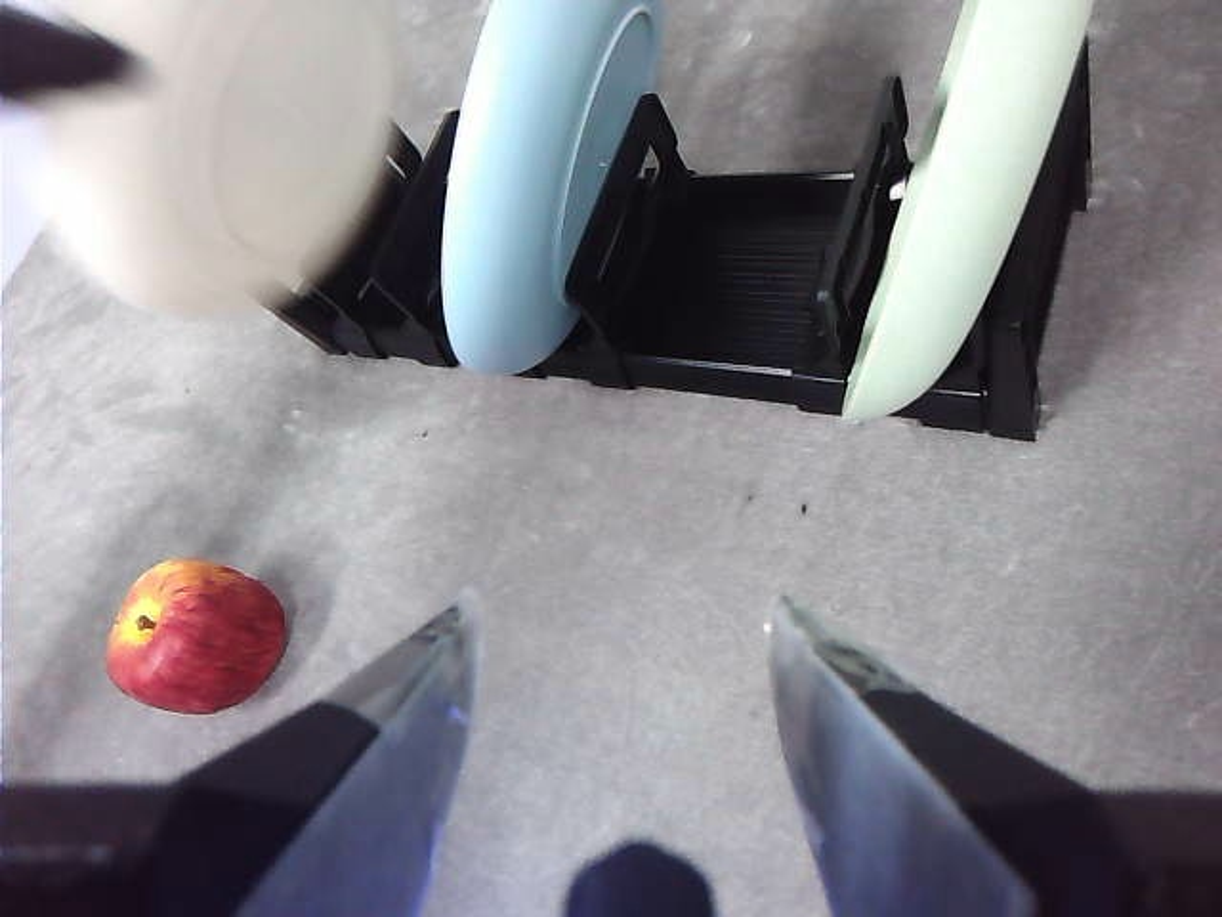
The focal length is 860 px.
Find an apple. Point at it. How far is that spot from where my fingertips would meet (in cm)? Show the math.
Where the fingertips would meet: pixel (625, 622), depth ≈ 13.4 cm
Apple: pixel (195, 635), depth ≈ 38.8 cm
Ahead = object depth − fingertip depth = 38.8 − 13.4 = 25.4 cm
Right of the fingertips ≈ -19.3 cm
Down from the fingertips ≈ 5.5 cm
Total distance = √(ahead² + right² + down²) = √(25.4² + (-19.3)² + 5.5²) = 32.4 cm
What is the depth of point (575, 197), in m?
0.329
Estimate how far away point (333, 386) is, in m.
0.513
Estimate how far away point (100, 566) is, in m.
0.535
